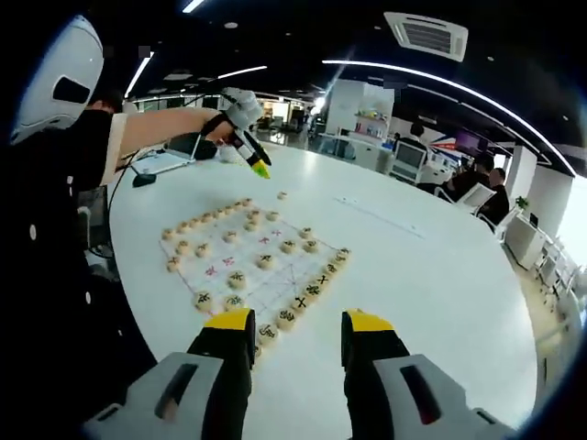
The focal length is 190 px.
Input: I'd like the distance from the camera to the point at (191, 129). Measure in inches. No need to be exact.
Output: The camera is 13 inches from the point at (191, 129).
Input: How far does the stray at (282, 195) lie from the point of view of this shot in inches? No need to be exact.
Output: Depth: 21 inches.
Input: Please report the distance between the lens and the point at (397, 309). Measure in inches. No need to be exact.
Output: That's 10 inches.
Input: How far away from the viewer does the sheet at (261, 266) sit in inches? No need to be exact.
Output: 12 inches from the camera.
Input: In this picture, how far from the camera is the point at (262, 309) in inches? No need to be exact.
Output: It's about 9 inches away.
